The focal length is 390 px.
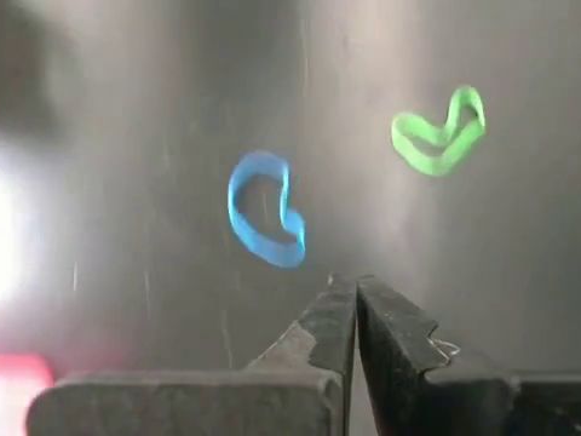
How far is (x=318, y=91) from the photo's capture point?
0.268 meters

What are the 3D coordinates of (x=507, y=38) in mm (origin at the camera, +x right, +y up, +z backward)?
(145, 120, -250)

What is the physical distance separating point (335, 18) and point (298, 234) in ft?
0.497

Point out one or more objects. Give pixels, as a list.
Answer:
- green band [439, 131]

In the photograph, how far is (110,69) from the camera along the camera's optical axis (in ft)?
0.963

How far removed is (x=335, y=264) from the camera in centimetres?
25.7

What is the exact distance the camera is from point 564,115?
0.791 feet

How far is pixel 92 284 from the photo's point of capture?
28.3cm

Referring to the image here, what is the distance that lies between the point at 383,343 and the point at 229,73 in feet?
0.816

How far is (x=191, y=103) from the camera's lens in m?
0.281

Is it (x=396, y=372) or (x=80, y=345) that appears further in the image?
(x=80, y=345)

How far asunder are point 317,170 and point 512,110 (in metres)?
0.134

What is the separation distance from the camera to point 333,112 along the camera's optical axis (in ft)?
0.870

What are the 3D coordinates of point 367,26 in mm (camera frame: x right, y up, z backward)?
(53, 132, -266)

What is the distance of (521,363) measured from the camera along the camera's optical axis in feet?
0.769

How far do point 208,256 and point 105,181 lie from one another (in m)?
0.093

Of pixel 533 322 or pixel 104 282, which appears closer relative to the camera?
pixel 533 322

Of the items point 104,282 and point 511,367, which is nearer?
point 511,367
